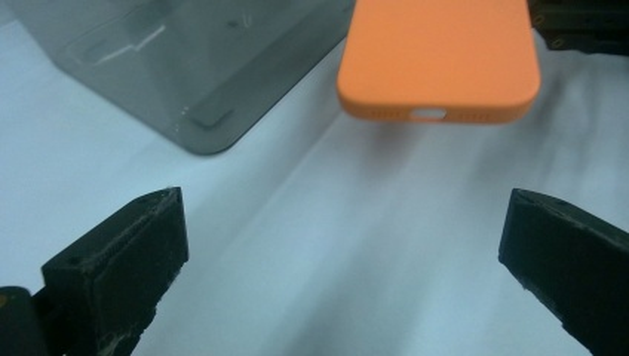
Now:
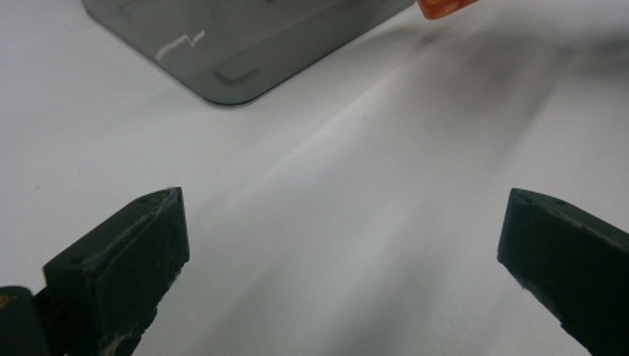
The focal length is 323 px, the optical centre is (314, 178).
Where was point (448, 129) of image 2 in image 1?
[408, 153]
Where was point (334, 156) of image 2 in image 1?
[310, 194]
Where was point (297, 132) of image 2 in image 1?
[274, 174]
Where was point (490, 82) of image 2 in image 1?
hidden
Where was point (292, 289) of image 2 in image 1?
[286, 324]
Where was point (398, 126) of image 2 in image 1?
[364, 156]
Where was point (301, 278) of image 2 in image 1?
[292, 313]
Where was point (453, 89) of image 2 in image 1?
hidden
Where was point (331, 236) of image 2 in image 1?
[314, 272]
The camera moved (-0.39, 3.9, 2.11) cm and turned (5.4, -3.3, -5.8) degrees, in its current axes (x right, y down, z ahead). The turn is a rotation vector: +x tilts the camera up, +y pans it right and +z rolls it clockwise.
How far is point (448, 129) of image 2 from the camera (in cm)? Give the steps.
Match in image 1: (408, 153)
Lens distortion: small
Corrected for the turn = (408, 153) rotated by (-5.4, 3.3, 5.8) degrees = (429, 194)
Parallax in y = 194 - 129 = 65 px
Pixels from centre = 194 - 178 = 16 px
Depth = (focal length · move down - pixels from centre · move ahead) / parallax = (323 · 3.9 - 16 · 2.11) / 65 = (1259.7 - 33.76) / 65 = 1225.94 / 65 = 18.9 cm
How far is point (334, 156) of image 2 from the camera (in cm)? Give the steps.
Match in image 1: (310, 194)
Lens distortion: small
Corrected for the turn = (310, 194) rotated by (-5.4, 3.3, 5.8) degrees = (325, 225)
Parallax in y = 225 - 156 = 69 px
Pixels from centre = 225 - 178 = 47 px
Depth = (focal length · move down - pixels from centre · move ahead) / parallax = (323 · 3.9 - 47 · 2.11) / 69 = (1259.7 - 99.17) / 69 = 1160.53 / 69 = 16.8 cm
